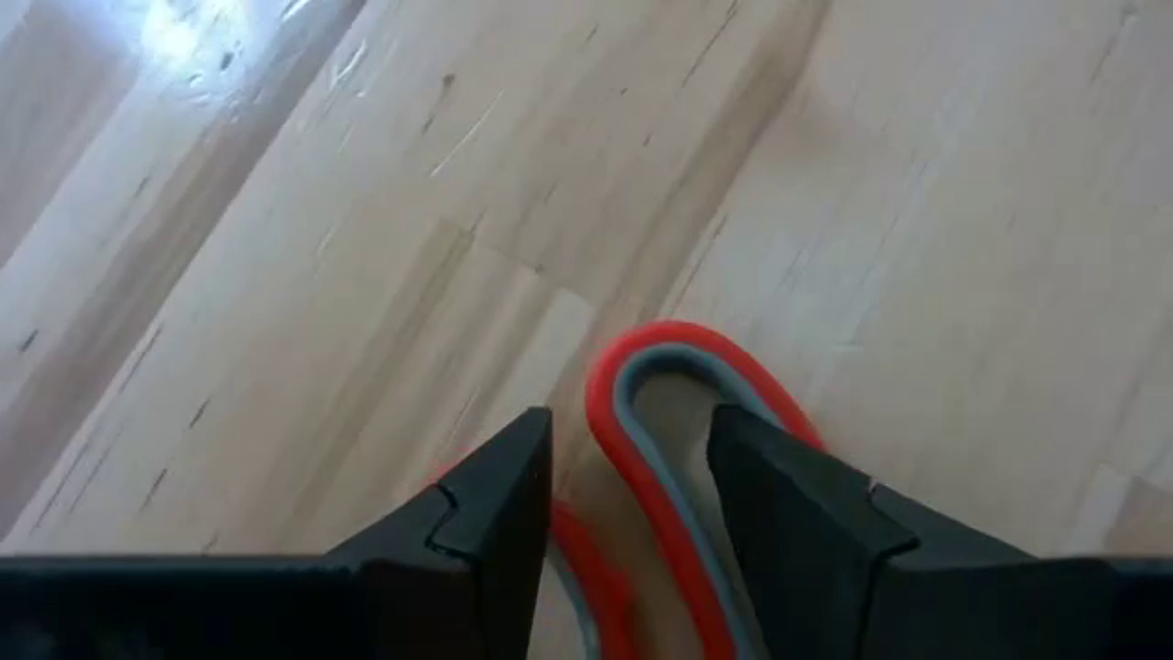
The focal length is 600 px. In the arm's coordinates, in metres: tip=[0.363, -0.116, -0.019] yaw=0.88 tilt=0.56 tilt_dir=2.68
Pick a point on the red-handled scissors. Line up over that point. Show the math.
Red-handled scissors: at (682, 396)
Spot straight below the gripper: (645, 438)
Error right in the image ~ 0.008 m
Error up in the image ~ 0.008 m
Image right, in the arm's axes = (cos(yaw), sin(yaw)) = (cos(0.88), sin(0.88)) = (0.637, 0.771)
Image up, in the arm's axes = (-sin(yaw), cos(yaw)) = (-0.771, 0.637)
Move = error right * image right + error up * image up = 0.008 * (0.637, 0.771) + 0.008 * (-0.771, 0.637) = (-0.001, 0.011) m
Goal = tip + move = (0.363, -0.116) + (-0.001, 0.011) = (0.362, -0.105) m
Length of the move = sqrt((-0.001)**2 + 0.011**2) = 0.011 m
Lined up before the move (within 0.02 m)? 0.011 < 0.02, so yes
